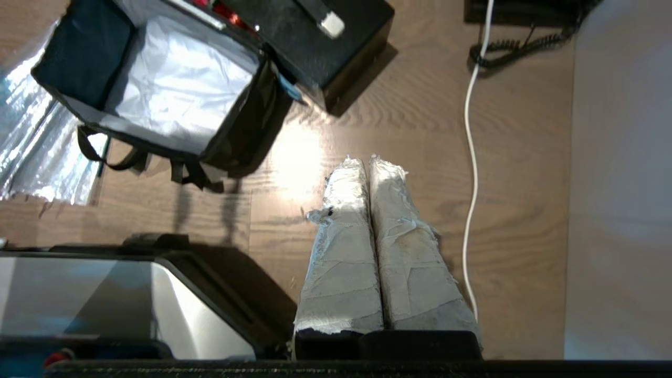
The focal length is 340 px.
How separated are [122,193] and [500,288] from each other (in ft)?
2.475

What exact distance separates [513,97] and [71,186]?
86.1 centimetres

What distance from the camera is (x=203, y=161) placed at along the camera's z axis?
488 millimetres

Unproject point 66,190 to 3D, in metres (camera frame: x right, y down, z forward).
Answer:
(-0.515, -0.003, 0.637)

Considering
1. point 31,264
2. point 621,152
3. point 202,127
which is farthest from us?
point 202,127

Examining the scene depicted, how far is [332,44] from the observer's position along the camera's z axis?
0.503 meters

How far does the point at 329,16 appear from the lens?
1.623 ft

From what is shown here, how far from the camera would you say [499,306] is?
2.147ft

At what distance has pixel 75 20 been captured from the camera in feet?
1.659

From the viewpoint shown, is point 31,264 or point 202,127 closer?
point 31,264

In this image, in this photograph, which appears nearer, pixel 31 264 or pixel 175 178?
pixel 31 264

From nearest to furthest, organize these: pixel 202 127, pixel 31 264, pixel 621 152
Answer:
pixel 31 264
pixel 621 152
pixel 202 127

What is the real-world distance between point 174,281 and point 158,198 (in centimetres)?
27.7

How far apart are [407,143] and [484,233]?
230 mm

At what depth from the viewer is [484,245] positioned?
653mm

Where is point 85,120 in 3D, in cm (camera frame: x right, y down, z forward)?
(-36.8, -10.5, 49.0)

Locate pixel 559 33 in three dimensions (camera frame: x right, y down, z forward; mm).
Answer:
(413, -295, 623)

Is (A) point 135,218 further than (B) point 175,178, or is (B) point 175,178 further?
(A) point 135,218

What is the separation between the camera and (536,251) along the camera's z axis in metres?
0.654

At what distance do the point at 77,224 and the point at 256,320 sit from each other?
1.331 feet

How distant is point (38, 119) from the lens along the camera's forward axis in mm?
613

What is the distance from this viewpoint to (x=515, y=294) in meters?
0.654

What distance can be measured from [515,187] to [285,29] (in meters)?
0.502
